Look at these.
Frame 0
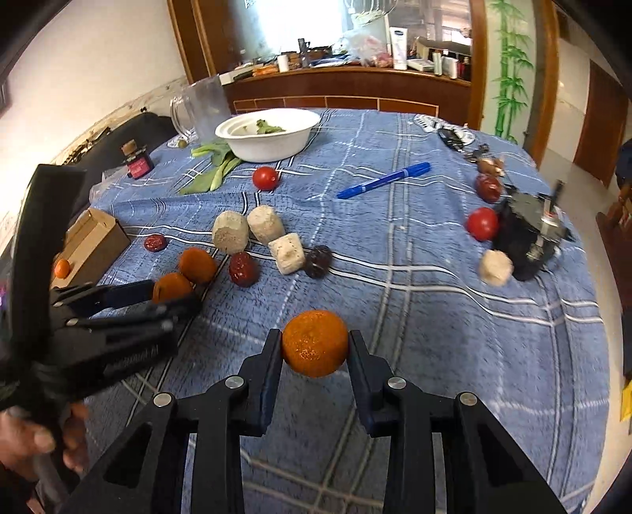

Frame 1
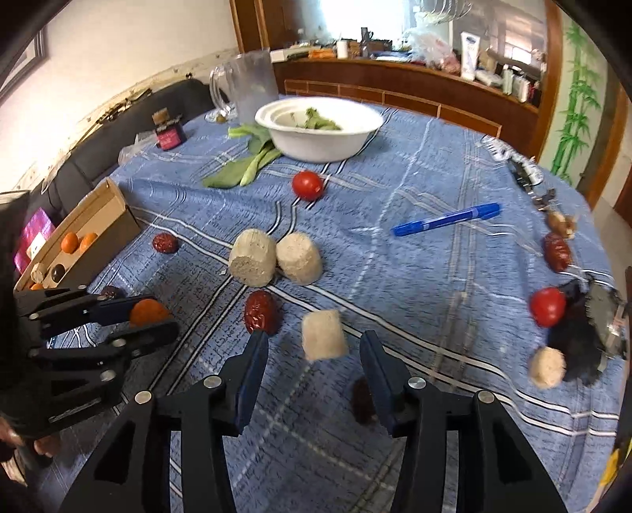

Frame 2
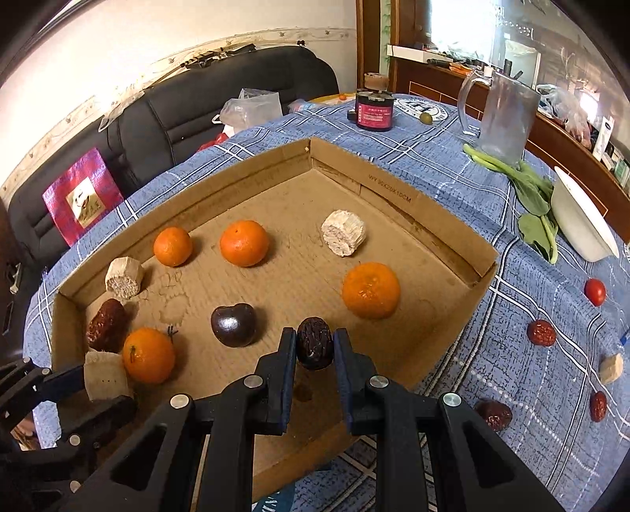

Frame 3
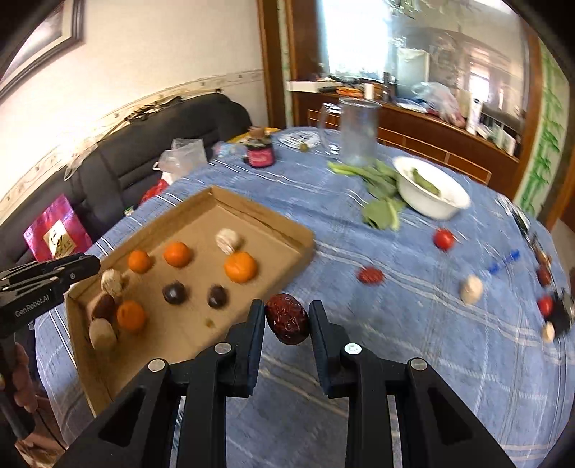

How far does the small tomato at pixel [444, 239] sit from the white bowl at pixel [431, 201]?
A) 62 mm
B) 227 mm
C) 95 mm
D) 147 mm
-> A)
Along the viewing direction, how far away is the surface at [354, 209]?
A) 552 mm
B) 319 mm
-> B)
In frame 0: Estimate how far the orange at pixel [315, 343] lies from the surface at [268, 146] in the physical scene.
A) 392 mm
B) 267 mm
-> B)
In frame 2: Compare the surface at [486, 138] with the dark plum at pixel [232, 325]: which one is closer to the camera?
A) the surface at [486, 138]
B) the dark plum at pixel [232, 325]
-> B)
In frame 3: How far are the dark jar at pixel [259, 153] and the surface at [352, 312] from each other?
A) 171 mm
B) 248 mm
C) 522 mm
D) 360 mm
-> D)
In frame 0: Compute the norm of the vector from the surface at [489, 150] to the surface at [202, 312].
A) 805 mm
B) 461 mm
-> B)
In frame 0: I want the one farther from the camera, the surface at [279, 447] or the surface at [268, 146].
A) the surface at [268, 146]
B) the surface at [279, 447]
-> A)
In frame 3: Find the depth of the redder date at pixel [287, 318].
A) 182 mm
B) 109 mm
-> B)
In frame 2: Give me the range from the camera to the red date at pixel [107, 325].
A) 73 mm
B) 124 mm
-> B)
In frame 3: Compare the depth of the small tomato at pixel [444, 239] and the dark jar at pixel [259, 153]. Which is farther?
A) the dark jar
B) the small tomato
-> A)
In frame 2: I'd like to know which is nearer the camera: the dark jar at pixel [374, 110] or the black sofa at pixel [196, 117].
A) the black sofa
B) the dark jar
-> B)
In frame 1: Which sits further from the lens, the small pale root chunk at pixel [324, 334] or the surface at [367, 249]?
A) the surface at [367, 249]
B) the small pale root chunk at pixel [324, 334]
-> A)
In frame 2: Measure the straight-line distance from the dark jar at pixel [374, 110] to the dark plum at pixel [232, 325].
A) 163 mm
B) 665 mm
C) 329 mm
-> C)
